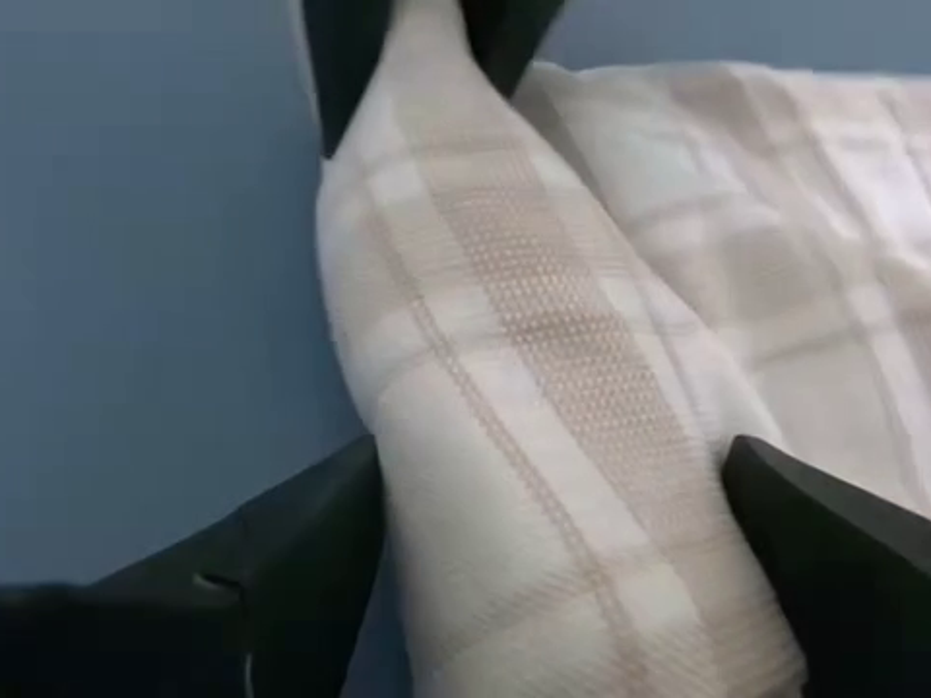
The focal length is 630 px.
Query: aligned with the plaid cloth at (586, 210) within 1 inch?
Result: nope
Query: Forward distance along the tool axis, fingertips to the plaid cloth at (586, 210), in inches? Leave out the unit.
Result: 0.9
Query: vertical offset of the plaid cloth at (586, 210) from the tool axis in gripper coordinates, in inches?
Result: up: 1.5
